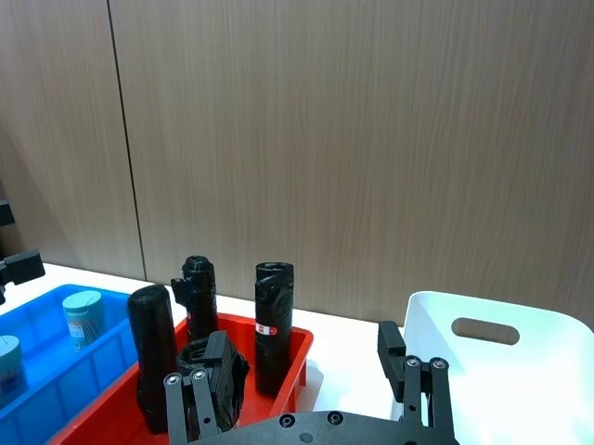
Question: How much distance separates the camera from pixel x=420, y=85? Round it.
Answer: The camera is 49cm from pixel x=420, y=85.

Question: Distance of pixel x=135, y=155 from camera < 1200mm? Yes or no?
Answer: yes

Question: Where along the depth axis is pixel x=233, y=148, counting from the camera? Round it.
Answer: I'd say 60cm.

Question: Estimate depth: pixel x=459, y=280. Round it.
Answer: Approximately 56cm.

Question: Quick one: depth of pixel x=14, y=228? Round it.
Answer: 82cm.

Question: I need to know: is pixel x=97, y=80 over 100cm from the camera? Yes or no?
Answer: no

